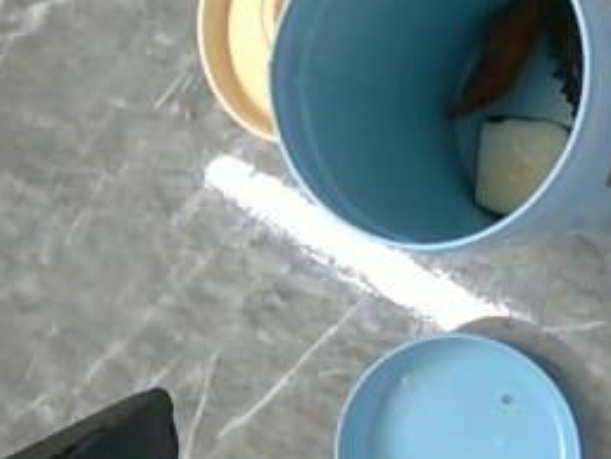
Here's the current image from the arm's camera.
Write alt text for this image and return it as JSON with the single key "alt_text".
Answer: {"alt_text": "An open blue cylindrical container holding a pale block and darker items, with round blue and yellowish pieces nearby on a grey marble-patterned surface."}
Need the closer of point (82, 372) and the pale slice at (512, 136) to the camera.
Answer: The pale slice at (512, 136).
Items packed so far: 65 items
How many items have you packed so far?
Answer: I have packed 65 items so far.
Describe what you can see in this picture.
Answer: An open blue cylindrical container with a pale block and some darker items inside sits on a grey marble-patterned surface, near a round blue lid-like piece, a yellowish round piece and a dark object at the lower left edge.
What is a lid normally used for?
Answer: A lid is normally used to cover and close a container.
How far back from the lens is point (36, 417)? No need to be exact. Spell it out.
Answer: Twenty-three inches.
